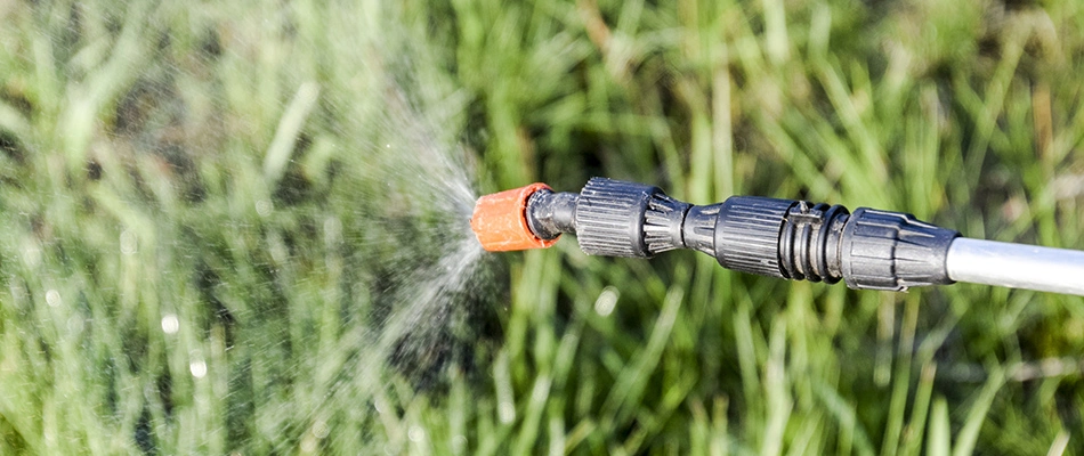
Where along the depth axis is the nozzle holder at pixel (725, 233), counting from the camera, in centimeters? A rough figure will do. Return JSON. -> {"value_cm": 40}
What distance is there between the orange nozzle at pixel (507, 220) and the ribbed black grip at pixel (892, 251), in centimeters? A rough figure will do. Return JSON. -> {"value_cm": 12}
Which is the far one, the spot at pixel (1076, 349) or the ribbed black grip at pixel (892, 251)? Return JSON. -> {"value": "spot at pixel (1076, 349)"}
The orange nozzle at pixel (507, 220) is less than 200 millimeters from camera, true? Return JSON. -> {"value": false}
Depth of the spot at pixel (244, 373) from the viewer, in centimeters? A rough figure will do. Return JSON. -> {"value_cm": 47}
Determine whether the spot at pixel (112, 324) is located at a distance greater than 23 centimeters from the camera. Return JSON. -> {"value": true}
